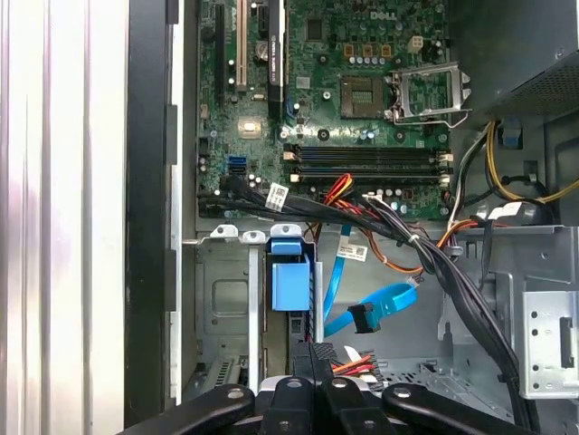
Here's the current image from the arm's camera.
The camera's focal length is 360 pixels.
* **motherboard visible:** yes
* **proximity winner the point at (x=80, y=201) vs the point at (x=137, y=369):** the point at (x=137, y=369)
